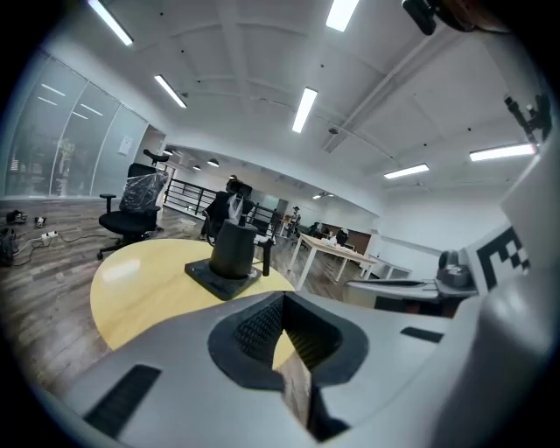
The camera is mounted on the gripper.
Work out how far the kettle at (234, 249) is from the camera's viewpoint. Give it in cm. 34.3 cm
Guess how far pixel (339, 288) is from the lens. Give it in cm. 235.4 cm
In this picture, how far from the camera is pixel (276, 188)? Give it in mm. 5676 mm
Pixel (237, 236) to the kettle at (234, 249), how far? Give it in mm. 37 mm
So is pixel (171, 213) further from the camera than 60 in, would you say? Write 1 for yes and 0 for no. 1
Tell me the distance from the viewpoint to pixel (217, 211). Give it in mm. 1675 mm
